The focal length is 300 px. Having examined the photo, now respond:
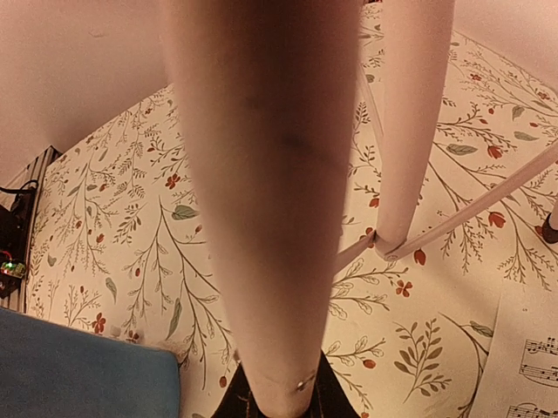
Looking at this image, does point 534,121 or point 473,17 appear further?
point 473,17

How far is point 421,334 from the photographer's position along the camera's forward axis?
6.49 inches

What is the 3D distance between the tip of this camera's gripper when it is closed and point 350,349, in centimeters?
9.9

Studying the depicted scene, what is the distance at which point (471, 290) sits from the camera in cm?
17.0

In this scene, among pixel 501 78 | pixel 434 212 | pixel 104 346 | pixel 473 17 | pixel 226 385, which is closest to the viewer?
pixel 104 346

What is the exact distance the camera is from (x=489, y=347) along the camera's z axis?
0.145 meters

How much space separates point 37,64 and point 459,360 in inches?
26.42

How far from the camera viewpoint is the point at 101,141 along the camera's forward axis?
40.3 cm

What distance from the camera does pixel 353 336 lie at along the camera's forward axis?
6.96 inches

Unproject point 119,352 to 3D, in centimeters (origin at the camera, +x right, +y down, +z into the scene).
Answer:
(-9.7, 8.7, 14.6)

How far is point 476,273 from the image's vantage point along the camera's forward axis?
175 mm

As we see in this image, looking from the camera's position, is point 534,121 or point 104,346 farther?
point 534,121

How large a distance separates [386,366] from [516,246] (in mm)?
133

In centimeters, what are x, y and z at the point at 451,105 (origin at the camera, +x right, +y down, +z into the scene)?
(18.0, -10.7, 26.6)

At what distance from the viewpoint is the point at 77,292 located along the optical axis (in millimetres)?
252

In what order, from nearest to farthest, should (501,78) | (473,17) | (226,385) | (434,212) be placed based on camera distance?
(226,385)
(434,212)
(501,78)
(473,17)

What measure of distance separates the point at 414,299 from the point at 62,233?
391 mm

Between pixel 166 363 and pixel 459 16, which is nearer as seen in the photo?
pixel 166 363

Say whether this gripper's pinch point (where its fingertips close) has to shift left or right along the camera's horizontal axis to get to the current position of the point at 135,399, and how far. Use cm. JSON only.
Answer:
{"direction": "left", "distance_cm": 8.9}

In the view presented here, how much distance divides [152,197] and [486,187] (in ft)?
1.052

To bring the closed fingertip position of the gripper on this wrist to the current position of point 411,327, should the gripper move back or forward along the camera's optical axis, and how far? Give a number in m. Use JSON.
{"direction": "forward", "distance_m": 0.076}

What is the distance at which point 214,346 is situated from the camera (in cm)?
19.5

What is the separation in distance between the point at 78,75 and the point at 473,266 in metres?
0.617

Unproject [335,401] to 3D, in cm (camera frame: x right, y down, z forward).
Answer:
(1.4, 4.8, 6.2)

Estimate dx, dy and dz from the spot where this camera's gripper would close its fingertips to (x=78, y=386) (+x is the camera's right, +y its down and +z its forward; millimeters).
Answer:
(-107, 41, 17)

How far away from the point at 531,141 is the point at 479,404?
24.3cm

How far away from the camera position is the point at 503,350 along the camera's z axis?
0.140m
